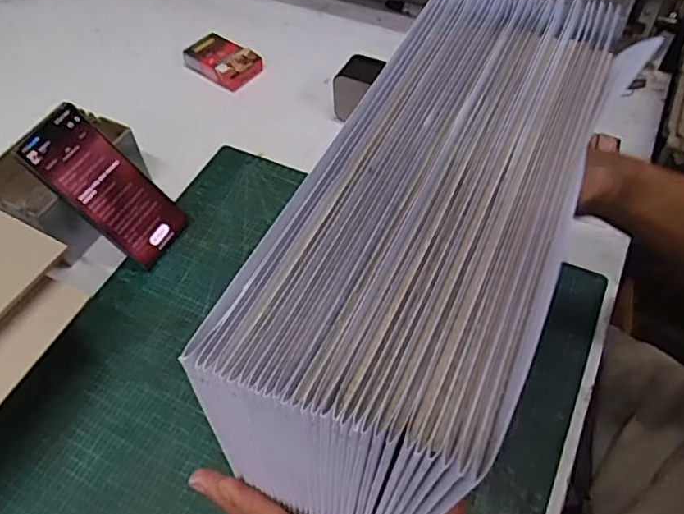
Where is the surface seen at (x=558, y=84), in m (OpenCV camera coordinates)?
(0.097, -0.077, 0.263)

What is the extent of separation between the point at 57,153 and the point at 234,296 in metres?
0.441

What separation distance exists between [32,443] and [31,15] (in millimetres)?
731

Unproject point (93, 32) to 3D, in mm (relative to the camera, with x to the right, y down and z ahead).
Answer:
(-382, -346, 890)

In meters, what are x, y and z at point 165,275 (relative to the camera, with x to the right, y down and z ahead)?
(-0.180, 0.019, 0.595)

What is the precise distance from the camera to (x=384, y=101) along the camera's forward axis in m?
0.254

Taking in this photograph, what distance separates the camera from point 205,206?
2.125ft

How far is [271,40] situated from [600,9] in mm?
624

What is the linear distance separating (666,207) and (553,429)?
19.8 centimetres

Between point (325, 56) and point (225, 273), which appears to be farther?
point (325, 56)

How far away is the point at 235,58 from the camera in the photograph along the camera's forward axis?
0.770 meters

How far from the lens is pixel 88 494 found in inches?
18.62

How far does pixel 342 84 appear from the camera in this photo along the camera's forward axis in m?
0.683

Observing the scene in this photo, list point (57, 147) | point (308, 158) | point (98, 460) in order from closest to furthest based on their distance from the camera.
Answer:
point (98, 460), point (57, 147), point (308, 158)

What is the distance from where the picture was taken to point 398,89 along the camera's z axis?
260mm

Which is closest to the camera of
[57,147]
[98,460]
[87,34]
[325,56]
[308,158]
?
[98,460]

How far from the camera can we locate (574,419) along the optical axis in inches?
19.68

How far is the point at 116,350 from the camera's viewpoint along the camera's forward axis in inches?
21.52

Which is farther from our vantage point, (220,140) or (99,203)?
(220,140)

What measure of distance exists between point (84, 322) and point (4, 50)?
0.552m

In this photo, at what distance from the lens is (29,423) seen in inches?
19.83

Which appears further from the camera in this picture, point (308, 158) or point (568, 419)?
point (308, 158)

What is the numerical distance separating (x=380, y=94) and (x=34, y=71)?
76.8cm
